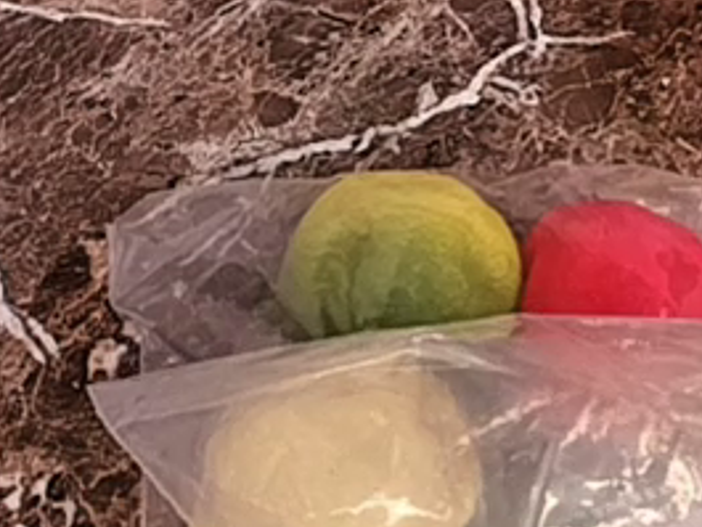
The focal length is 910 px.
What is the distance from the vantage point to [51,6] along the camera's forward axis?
338mm

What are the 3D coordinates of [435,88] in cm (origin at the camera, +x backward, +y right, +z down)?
(-35.1, 3.2, -6.8)

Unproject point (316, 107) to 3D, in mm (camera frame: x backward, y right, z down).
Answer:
(-340, -13, -59)

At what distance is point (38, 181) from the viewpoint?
0.313m

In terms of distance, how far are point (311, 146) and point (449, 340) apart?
0.123m

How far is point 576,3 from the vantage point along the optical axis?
1.243ft

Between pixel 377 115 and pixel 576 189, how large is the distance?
0.265ft

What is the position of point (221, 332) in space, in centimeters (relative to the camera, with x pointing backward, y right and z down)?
(-29.8, -4.3, 2.2)

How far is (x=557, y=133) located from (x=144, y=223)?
164 millimetres

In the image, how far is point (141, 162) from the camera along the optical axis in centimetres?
32.2

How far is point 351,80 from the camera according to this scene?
1.138 feet

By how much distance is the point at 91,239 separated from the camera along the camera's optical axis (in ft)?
1.013

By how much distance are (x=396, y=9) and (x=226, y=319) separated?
14.8 centimetres

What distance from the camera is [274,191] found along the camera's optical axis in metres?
0.324

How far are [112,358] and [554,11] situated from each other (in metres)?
0.231

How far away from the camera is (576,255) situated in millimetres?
256

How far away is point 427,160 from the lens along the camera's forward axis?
340mm

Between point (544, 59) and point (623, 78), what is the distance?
0.118 ft
